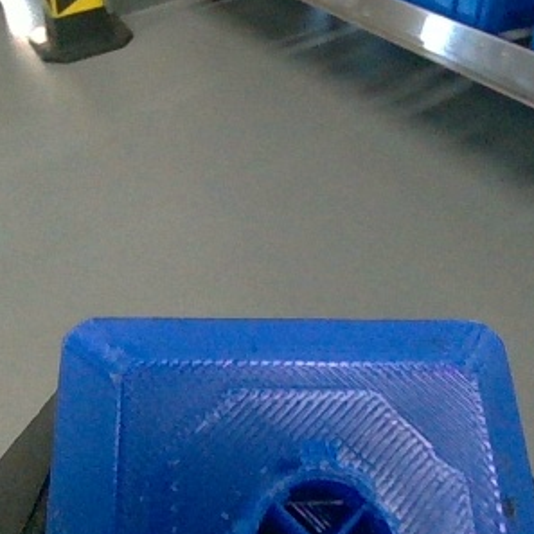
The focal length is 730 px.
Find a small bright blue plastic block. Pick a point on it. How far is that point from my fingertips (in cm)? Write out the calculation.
Where the fingertips would meet: pixel (264, 397), depth: about 10.0 cm
Small bright blue plastic block: pixel (301, 484), depth: about 6.3 cm
Forward = object depth - fingertip depth = 6.3 - 10.0 = -3.7 cm
Right of the fingertips: about 0.0 cm
Down from the fingertips: about -0.1 cm
Total distance = sqrt(forward^2 + right^2 + down^2) = sqrt((-3.7)^2 + 0.0^2 + (-0.1)^2) = 3.7 cm
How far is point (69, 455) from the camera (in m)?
0.069
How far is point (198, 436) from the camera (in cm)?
6.6
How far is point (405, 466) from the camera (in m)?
0.066
